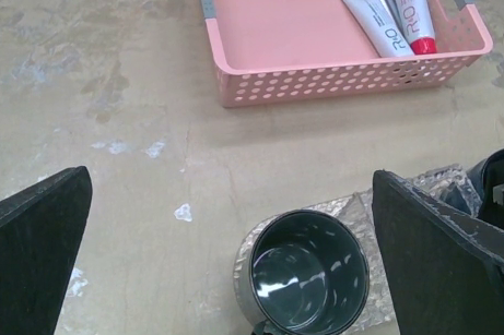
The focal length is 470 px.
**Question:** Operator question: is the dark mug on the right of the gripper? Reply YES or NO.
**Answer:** YES.

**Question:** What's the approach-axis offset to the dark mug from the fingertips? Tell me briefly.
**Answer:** 0.070 m ahead.

